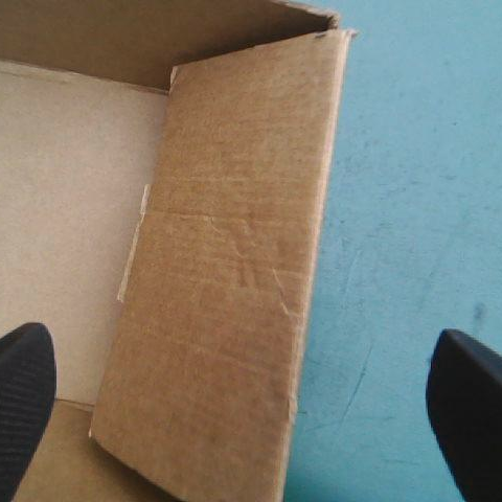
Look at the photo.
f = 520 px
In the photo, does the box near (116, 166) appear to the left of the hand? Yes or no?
Yes

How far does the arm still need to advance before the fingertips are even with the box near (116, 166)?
About 0.182m

